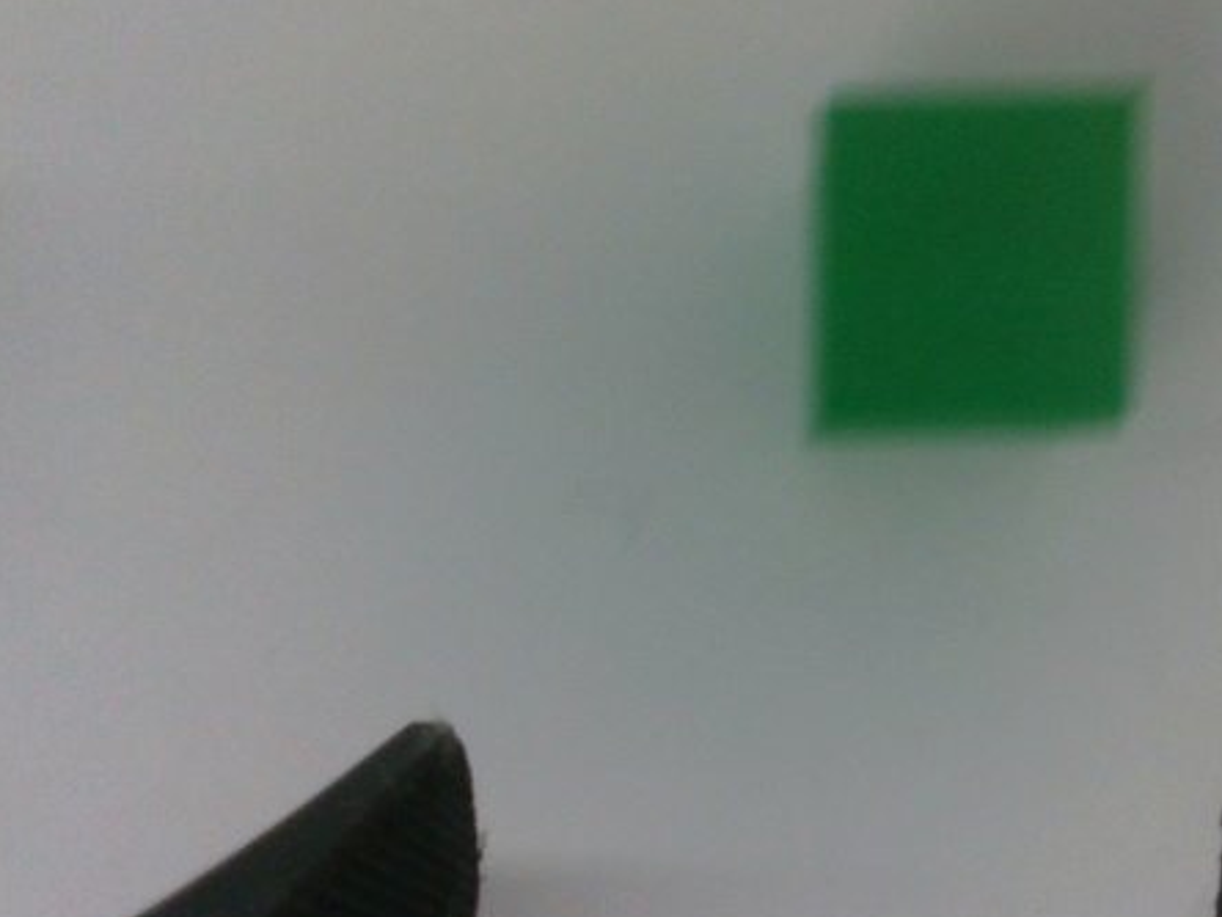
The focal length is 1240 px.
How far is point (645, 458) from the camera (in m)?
0.24
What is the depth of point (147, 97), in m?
0.24
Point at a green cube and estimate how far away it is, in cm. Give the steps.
Position in the image: (975, 183)
Edges: (975, 95), (975, 425)
Span in the image = 425 - 95 = 330 px
Physical span ≈ 5.2 cm
Depth = focal length * physical span / span in the image = 1240 * 5.2 / 330 = 19.5 cm
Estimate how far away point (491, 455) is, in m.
0.24
